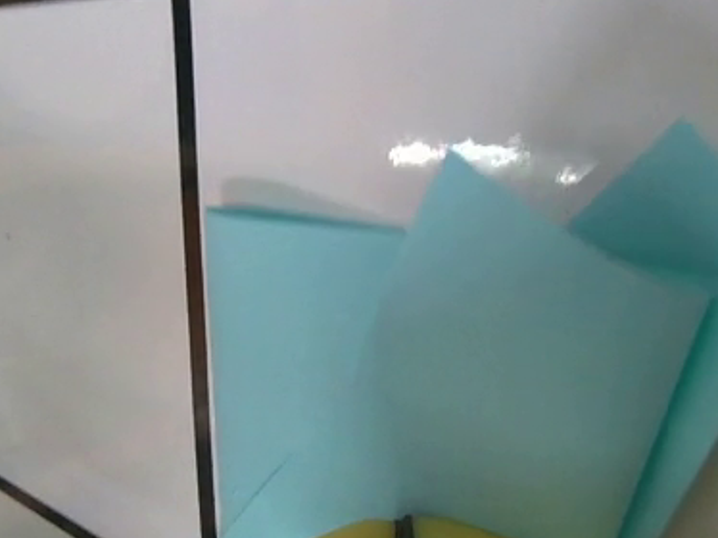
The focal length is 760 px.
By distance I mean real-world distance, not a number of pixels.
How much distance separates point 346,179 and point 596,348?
0.035 meters

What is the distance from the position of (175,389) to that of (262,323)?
0.026 meters

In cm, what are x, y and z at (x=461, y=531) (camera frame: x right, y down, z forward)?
(1.1, 2.9, 8.2)

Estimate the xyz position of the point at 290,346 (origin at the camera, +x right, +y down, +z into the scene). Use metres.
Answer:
(-0.009, 0.010, 0.101)

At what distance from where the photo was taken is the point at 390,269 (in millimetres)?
88

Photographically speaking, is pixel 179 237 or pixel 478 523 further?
pixel 179 237

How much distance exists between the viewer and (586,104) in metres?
0.070

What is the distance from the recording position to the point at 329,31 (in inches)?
3.47

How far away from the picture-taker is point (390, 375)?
0.296 feet

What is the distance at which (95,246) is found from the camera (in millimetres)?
127

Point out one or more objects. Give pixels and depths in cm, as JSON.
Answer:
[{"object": "paper", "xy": [526, 362], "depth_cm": 7.8}, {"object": "table", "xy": [8, 191], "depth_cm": 14.2}]

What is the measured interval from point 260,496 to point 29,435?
7.0cm

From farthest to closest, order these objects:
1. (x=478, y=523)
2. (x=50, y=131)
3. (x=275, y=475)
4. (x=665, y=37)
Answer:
1. (x=50, y=131)
2. (x=275, y=475)
3. (x=478, y=523)
4. (x=665, y=37)

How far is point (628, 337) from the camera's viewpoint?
0.070 m

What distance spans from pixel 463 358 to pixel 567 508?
1.9 centimetres

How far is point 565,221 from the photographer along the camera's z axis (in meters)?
0.074

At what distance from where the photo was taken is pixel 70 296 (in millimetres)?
136
